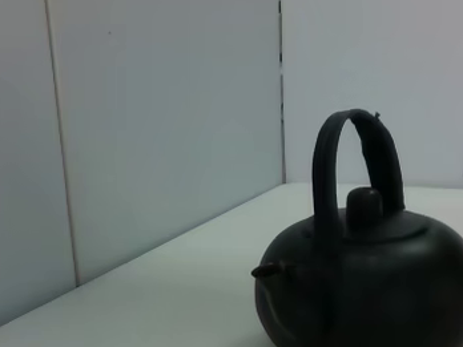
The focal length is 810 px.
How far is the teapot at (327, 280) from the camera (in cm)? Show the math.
Actual size ≈ 11.6 cm
Edge pixels: (263, 325), (423, 215)
Size in the image = √((423 - 263)² + (325 - 215)²) = 194 px
Distance = focal length × actual size / size in the image = 810 × 11.6 / 194 = 48.4 cm
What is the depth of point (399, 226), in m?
0.482
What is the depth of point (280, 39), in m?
0.949
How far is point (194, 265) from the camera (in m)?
0.736
